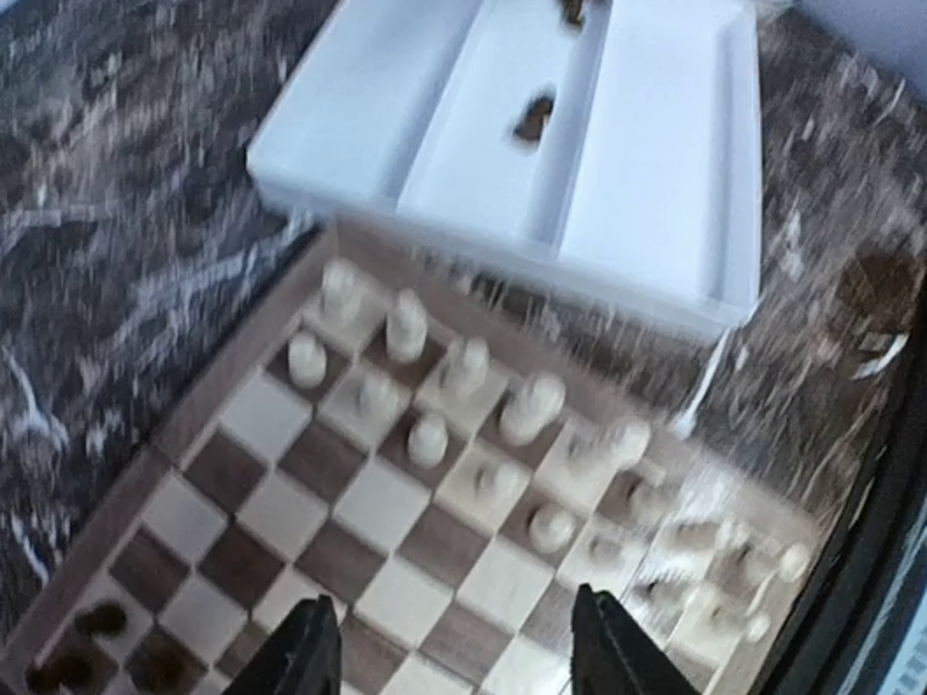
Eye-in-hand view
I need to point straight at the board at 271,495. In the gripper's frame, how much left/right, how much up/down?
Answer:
73 mm left, 81 mm down
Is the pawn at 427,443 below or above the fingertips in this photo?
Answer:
above
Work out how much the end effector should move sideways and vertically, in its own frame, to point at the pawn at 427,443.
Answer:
9 mm left, 64 mm down
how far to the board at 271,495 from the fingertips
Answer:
162 mm
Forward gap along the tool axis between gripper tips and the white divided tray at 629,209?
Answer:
258 mm
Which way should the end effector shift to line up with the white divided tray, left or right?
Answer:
right
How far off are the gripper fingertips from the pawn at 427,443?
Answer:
151 mm
